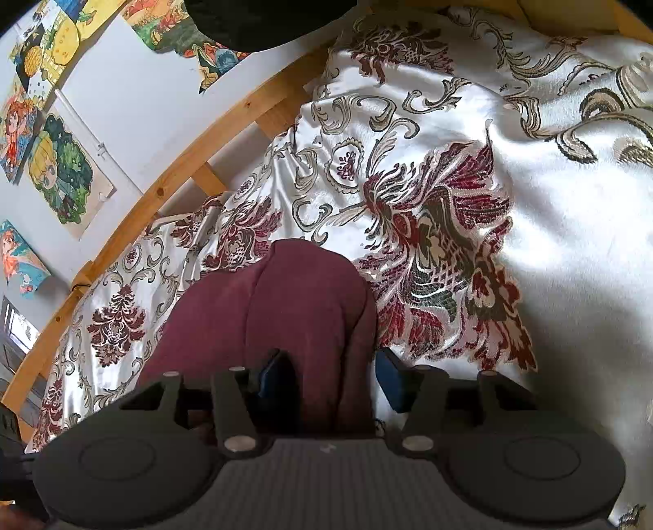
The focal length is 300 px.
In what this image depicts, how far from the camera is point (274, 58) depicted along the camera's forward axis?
1.681 feet

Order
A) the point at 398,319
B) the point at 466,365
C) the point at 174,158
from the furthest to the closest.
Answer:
the point at 174,158
the point at 398,319
the point at 466,365

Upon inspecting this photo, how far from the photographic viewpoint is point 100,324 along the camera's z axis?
49.0 centimetres

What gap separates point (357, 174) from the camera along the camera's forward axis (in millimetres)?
291

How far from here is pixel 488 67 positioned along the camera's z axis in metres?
0.211

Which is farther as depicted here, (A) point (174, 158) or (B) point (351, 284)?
(A) point (174, 158)

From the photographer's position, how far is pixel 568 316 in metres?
0.073

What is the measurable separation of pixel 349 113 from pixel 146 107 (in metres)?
0.562

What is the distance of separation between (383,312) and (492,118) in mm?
127

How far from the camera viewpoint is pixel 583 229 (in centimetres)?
6.9

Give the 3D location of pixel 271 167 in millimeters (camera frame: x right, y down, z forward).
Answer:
(-92, -182, 442)

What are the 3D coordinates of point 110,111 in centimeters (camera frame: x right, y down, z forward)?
(-55.4, -43.5, 52.0)

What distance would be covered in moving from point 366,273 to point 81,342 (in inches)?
24.57

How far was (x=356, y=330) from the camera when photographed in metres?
0.154

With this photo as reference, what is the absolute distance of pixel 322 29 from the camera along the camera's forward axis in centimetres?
47.0

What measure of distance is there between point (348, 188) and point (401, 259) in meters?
0.139

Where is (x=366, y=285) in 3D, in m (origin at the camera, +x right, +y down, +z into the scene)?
(0.022, 0.001, 0.184)

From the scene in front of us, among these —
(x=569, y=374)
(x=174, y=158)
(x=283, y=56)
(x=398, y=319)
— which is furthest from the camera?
(x=174, y=158)

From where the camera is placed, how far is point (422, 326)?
0.153 meters

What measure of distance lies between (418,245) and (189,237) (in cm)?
54.8

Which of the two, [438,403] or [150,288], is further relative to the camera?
[150,288]

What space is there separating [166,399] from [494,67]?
0.344m

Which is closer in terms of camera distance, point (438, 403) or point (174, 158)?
point (438, 403)
